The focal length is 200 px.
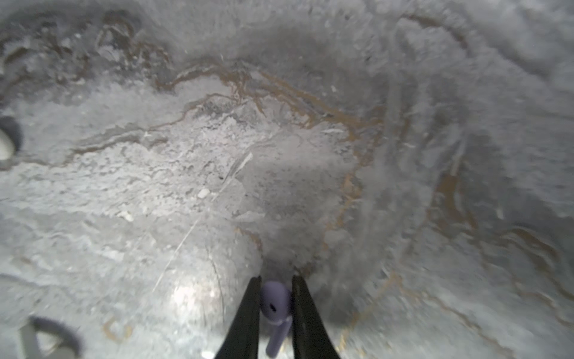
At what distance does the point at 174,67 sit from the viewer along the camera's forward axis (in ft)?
0.336

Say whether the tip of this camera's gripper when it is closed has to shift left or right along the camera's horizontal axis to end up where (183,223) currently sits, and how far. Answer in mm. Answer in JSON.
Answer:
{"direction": "left", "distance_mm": 46}

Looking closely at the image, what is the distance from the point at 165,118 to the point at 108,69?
3.8 centimetres

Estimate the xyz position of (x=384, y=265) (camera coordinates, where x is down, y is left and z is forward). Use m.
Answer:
(0.043, -0.055, 0.101)

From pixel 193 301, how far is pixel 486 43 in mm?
192

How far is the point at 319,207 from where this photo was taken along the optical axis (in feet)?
0.333

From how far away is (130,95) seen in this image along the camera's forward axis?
0.336 ft

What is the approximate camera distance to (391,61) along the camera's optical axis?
10.2 centimetres

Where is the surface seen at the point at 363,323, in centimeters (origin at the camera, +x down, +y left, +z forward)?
(7.0, -4.4, 10.1)

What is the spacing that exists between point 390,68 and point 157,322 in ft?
0.555

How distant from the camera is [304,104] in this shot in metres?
0.102

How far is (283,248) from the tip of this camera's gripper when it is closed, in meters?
0.018

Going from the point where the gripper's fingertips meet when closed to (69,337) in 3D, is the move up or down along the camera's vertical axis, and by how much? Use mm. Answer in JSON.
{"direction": "down", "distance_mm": 27}

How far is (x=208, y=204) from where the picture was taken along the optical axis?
10.2 centimetres

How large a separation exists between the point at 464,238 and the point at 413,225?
0.026 m

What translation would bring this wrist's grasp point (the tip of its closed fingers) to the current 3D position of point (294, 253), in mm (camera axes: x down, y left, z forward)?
(-13, -10, 7)

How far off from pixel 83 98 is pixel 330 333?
0.552ft

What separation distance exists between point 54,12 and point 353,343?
0.220 metres

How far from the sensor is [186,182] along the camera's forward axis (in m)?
0.102

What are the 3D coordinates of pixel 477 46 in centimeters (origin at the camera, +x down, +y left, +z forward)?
(-6.0, -10.2, 10.1)

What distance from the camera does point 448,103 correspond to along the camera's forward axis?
101 mm

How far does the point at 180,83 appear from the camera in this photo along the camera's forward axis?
102 millimetres
